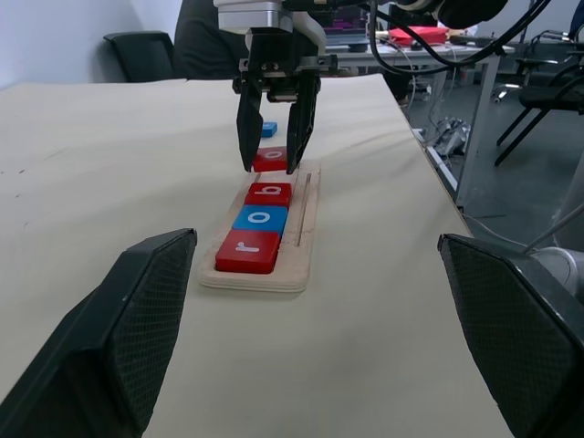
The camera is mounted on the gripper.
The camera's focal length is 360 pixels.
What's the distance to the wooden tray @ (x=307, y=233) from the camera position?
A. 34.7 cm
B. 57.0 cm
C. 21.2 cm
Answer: C
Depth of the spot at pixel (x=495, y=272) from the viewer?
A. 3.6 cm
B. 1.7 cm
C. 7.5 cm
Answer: C
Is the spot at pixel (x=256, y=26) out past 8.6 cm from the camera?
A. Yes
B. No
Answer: A
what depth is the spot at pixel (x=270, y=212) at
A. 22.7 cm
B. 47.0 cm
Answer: A
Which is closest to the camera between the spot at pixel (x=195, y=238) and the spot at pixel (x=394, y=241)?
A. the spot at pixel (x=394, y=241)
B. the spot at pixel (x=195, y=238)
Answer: B
